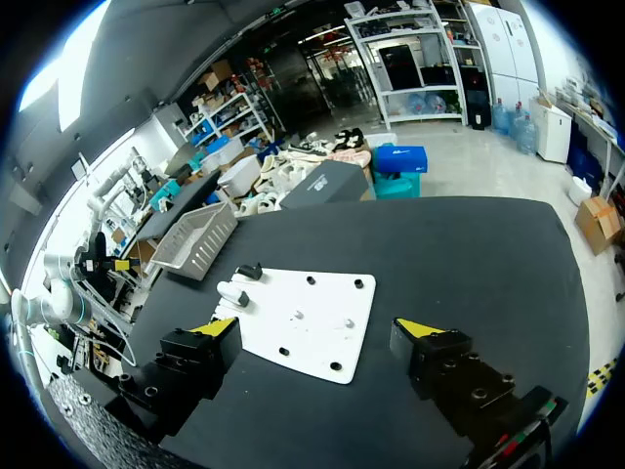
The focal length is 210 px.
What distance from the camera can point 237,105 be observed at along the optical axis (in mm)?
2903

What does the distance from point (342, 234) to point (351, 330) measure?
18.7cm

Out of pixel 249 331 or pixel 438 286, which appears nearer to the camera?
pixel 438 286

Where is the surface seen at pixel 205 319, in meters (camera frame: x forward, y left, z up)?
(0.381, 0.242, -0.162)

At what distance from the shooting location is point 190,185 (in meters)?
1.62

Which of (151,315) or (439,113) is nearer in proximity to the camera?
(151,315)

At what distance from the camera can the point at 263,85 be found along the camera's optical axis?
2.65 metres

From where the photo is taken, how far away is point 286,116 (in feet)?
11.41

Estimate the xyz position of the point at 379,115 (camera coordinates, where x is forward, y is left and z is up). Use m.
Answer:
(3.017, -1.109, 2.303)

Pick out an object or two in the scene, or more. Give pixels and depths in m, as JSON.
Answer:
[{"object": "board", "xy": [308, 342], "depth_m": 0.263}, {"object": "case", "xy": [232, 289], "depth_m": 0.336}]

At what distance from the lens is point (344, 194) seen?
0.77 meters

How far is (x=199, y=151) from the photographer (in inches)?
126.03

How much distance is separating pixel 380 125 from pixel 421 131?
779 millimetres

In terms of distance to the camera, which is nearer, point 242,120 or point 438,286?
point 438,286

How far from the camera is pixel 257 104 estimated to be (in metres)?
2.82

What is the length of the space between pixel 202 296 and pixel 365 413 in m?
0.43

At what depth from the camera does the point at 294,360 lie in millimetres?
252

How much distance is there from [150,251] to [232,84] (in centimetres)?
299.3
